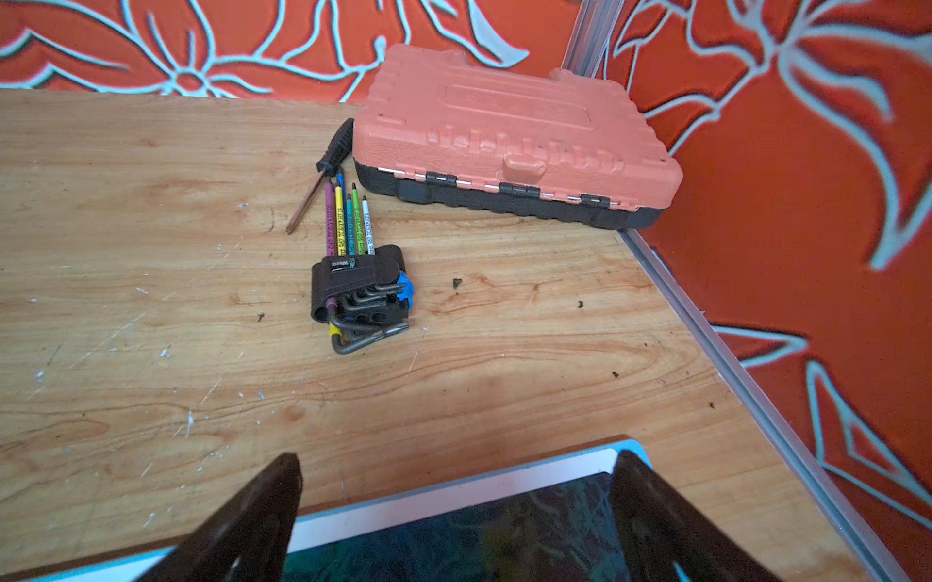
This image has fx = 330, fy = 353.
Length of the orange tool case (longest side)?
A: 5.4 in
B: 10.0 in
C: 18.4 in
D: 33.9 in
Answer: B
